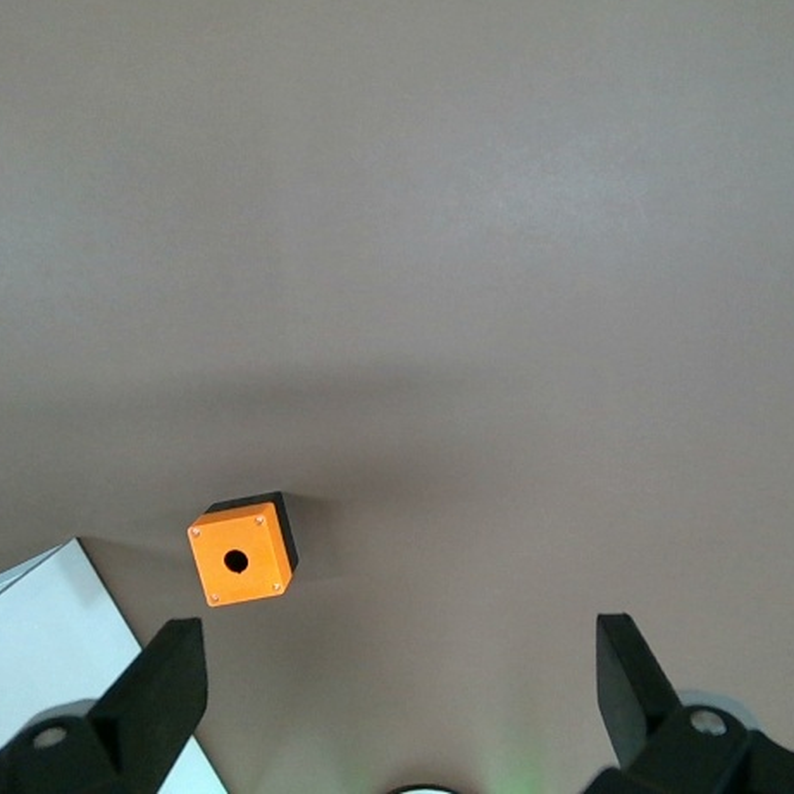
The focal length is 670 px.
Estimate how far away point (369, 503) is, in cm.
64.9
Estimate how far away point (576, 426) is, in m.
0.63
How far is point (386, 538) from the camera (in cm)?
65.5
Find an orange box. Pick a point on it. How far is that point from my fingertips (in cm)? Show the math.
Where the fingertips would meet: pixel (401, 626), depth ~ 16.4 cm
Orange box: pixel (243, 548), depth ~ 59.0 cm
Forward = object depth - fingertip depth = 59.0 - 16.4 = 42.6 cm
Right of the fingertips ~ -16.8 cm
Down from the fingertips ~ 8.7 cm
Straight-line distance = sqrt(forward**2 + right**2 + down**2) = sqrt(42.6**2 + (-16.8)**2 + 8.7**2) = 46.6 cm
